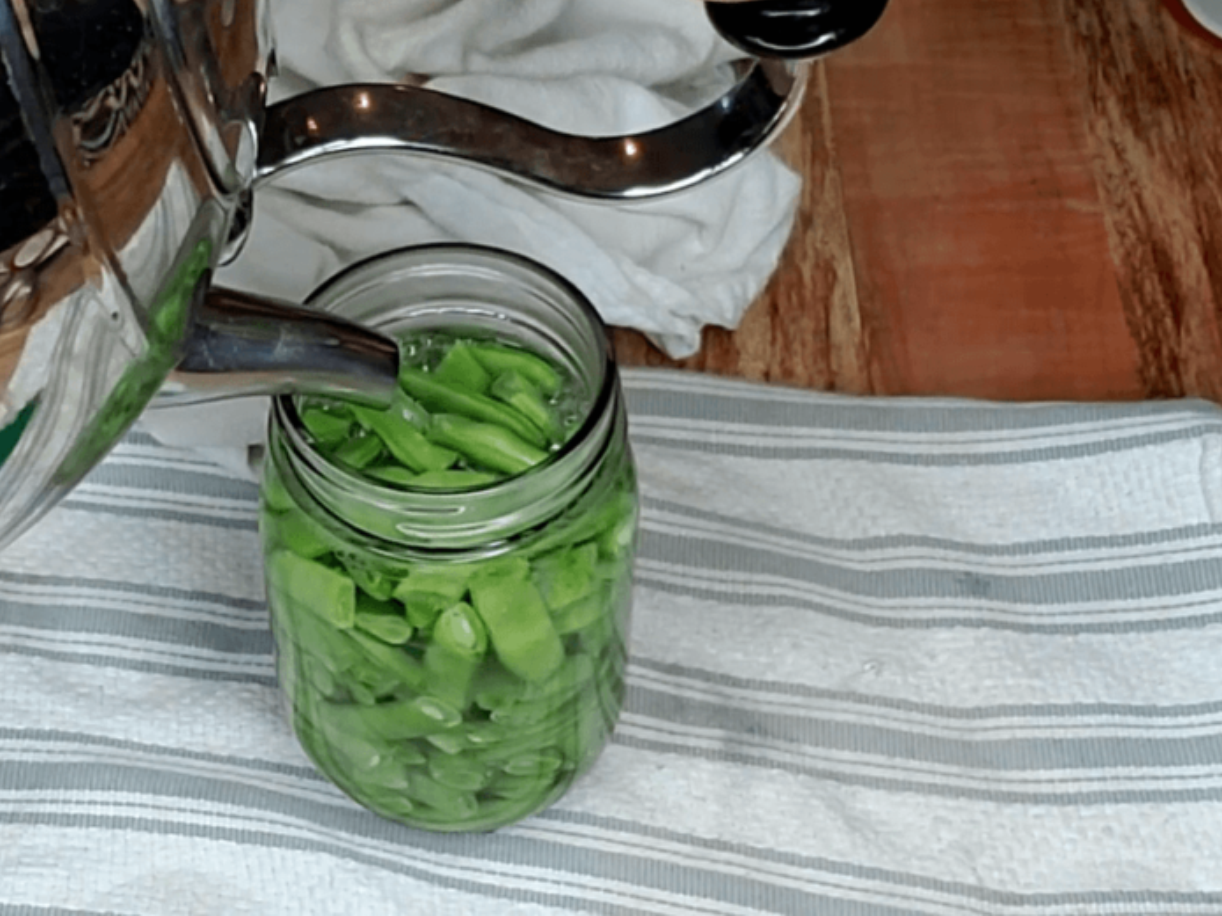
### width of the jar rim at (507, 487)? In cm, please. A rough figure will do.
7 centimetres

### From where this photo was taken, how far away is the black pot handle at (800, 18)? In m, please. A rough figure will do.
0.53 metres

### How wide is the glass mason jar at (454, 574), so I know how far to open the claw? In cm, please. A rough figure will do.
8 centimetres

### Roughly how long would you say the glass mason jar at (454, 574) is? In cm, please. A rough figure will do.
13 centimetres

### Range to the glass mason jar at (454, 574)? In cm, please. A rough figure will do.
66 centimetres

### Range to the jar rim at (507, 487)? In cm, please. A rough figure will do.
64 centimetres

